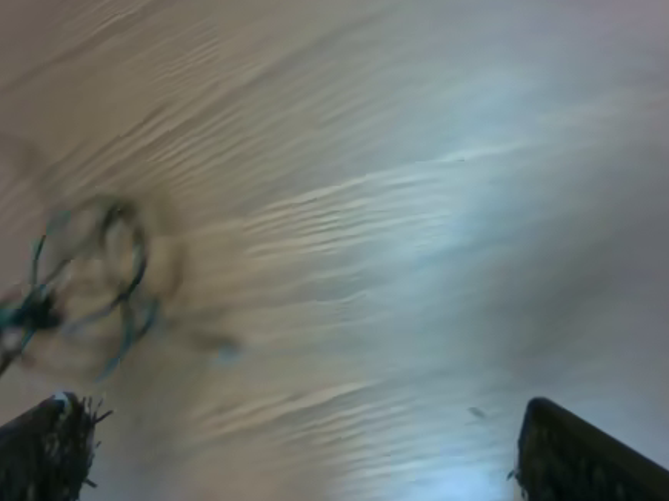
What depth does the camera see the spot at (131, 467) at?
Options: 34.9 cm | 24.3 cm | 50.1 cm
50.1 cm
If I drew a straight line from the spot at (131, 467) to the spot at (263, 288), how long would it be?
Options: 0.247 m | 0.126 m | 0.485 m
0.247 m
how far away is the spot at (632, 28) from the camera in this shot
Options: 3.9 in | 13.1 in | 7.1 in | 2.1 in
13.1 in
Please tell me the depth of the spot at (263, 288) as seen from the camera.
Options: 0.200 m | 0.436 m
0.436 m
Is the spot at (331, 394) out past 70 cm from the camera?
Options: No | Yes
No
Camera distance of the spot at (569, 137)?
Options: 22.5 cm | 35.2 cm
35.2 cm
